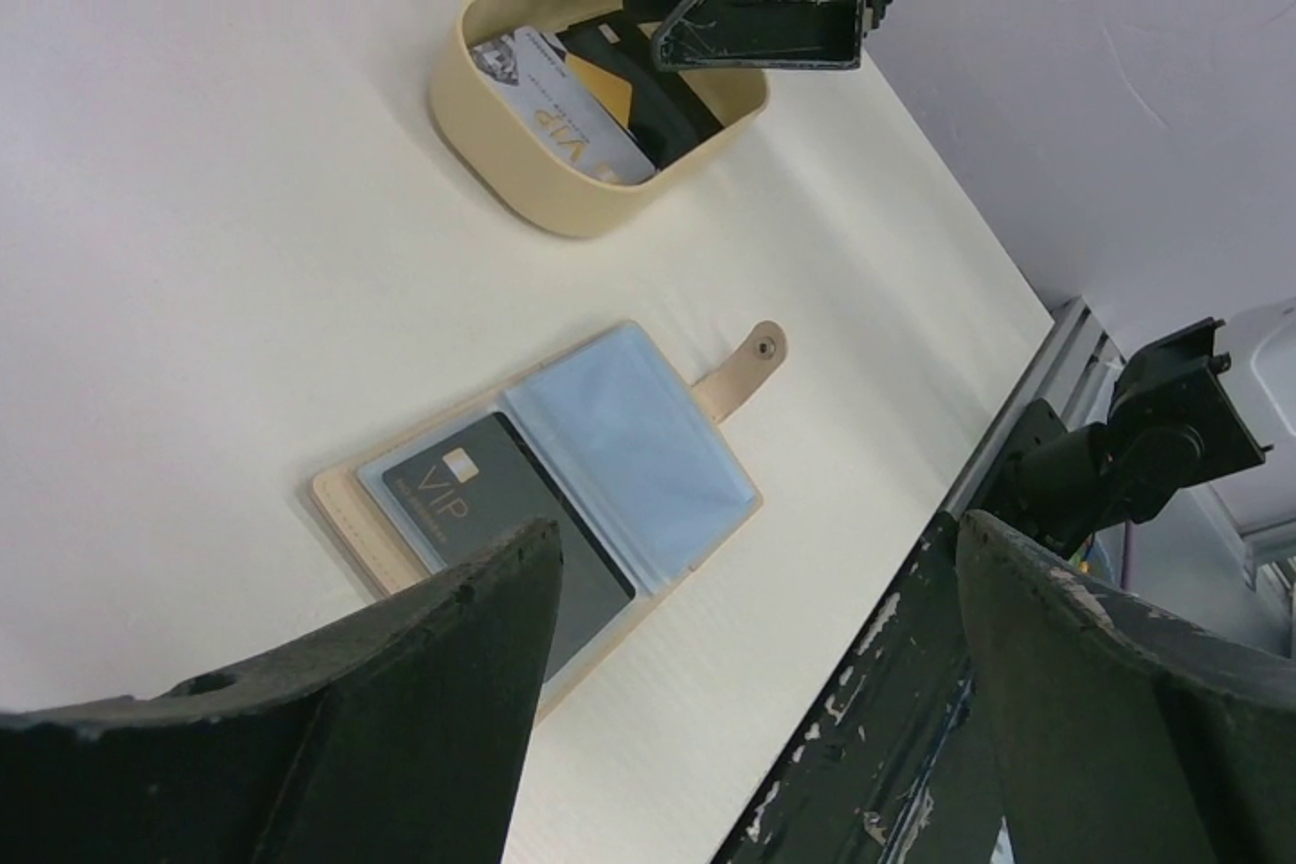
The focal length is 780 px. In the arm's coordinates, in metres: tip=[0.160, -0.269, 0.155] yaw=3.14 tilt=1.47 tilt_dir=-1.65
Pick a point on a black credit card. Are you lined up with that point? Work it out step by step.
Black credit card: pixel (470, 486)
Where the gripper would land if lowered vertically: (477, 689)
Offset right in the image ~ -0.019 m
Offset up in the image ~ 0.063 m
Image right, in the arm's axes = (cos(yaw), sin(yaw)) = (cos(3.14), sin(3.14)) = (-1.000, 0.002)
Image up, in the arm's axes = (-sin(yaw), cos(yaw)) = (-0.002, -1.000)
Move = offset right * image right + offset up * image up = -0.019 * (-1.000, 0.002) + 0.063 * (-0.002, -1.000) = (0.019, -0.063) m
Goal = tip + move = (0.160, -0.269) + (0.019, -0.063) = (0.179, -0.332) m
Length of the move = sqrt(0.019**2 + (-0.063)**2) = 0.066 m
Lined up (within 0.02 m)? 0.066 >= 0.02, so no
